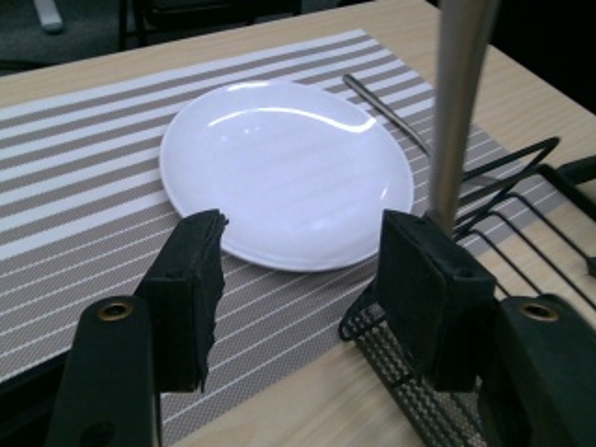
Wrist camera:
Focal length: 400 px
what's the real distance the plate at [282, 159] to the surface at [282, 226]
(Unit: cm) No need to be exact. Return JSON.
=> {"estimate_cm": 7}
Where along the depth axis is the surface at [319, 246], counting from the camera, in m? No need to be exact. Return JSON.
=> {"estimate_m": 0.29}
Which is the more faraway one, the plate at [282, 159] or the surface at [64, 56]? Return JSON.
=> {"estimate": "surface at [64, 56]"}
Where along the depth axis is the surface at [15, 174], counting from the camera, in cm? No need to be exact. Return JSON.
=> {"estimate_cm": 28}
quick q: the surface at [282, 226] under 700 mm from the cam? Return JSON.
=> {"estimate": true}
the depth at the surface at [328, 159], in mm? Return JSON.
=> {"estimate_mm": 346}
